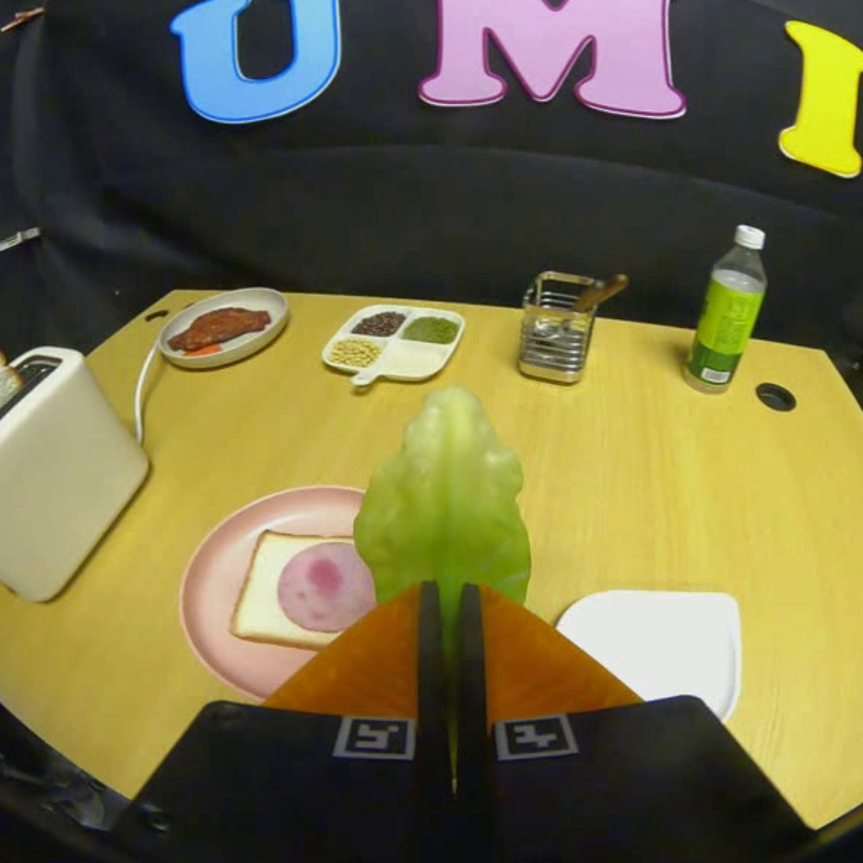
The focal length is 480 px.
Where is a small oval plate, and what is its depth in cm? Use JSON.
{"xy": [226, 328], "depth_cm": 66.4}
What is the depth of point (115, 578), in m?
0.322
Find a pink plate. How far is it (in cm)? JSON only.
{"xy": [217, 563], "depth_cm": 32.5}
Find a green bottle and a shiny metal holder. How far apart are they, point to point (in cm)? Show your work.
Green bottle: at (727, 314), depth ≈ 44.5 cm
Shiny metal holder: at (560, 328), depth ≈ 49.7 cm
Offset in the image plane ≈ 17.7 cm
Depth offset = 49.7 - 44.5 = 5.2 cm
Total distance = √(offset in the image plane² + depth offset²) = √(17.7² + 5.2²) = 18.4 cm
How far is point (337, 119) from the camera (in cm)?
58.0
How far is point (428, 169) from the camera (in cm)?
62.4
